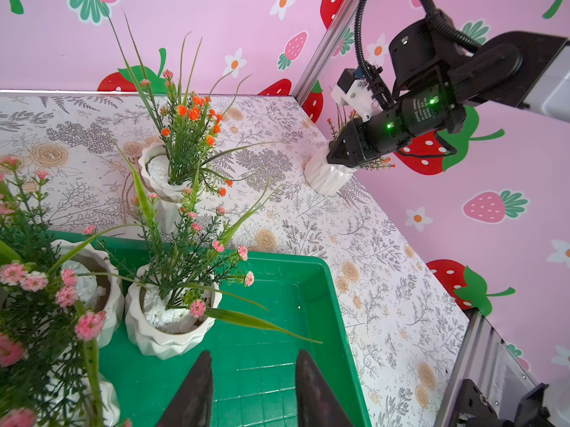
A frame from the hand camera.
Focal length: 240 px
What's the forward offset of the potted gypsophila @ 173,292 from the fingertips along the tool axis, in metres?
0.11 m in the pointing direction.
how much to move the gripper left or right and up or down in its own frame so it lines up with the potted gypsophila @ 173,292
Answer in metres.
You'd move 0.08 m left and 0.07 m down.
